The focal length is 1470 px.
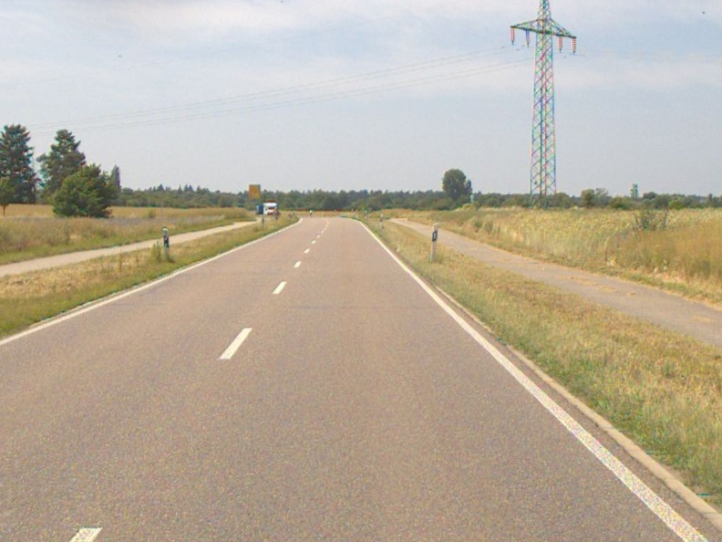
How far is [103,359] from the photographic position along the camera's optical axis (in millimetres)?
14897

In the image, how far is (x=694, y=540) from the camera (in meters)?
6.91

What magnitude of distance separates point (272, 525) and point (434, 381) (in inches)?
243

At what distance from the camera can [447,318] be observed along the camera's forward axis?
21026mm

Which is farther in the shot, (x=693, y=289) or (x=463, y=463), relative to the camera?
(x=693, y=289)

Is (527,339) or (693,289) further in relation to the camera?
(693,289)

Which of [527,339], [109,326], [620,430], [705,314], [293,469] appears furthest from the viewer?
[705,314]

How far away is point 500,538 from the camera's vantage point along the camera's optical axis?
6918 mm

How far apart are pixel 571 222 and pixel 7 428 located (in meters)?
50.8

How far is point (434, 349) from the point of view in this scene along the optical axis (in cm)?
1630

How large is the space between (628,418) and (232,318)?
9849mm

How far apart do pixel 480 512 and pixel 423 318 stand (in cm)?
1292

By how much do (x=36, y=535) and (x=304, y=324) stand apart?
1244 cm

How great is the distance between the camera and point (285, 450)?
9451 mm

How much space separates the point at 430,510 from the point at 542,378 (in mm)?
6143

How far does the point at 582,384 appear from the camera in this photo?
12893mm

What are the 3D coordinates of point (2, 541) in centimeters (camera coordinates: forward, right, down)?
(686, -165, 119)

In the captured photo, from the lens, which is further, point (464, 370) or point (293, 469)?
point (464, 370)

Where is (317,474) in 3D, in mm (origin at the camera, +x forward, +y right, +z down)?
(8560, -249, 1119)

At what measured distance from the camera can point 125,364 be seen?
14.4 m

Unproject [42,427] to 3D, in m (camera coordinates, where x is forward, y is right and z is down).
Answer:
(10.35, -2.22, 1.04)

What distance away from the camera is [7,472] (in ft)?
28.1

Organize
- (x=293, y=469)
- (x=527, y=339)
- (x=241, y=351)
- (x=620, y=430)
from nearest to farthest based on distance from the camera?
(x=293, y=469), (x=620, y=430), (x=241, y=351), (x=527, y=339)
